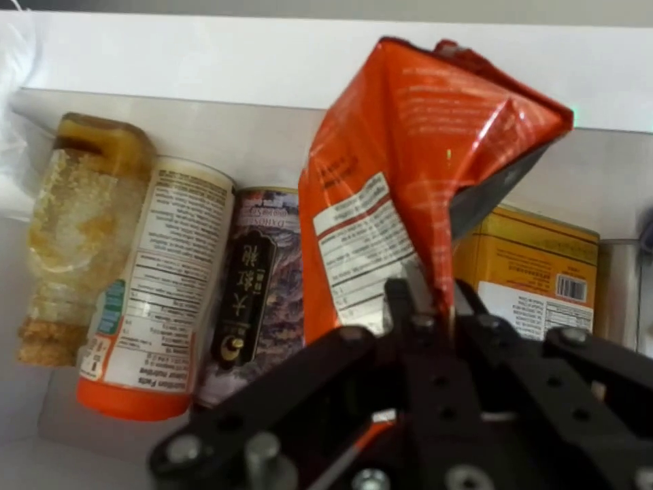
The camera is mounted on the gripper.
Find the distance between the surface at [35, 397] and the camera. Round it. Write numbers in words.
Thirty-nine centimetres
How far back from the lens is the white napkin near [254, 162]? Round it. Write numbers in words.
White napkin not found
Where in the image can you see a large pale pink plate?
No large pale pink plate in view
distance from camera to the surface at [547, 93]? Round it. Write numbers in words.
Eighteen centimetres
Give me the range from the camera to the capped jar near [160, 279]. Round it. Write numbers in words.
Twenty-eight centimetres
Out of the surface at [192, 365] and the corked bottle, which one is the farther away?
The surface at [192, 365]
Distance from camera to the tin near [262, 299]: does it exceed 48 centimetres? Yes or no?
No
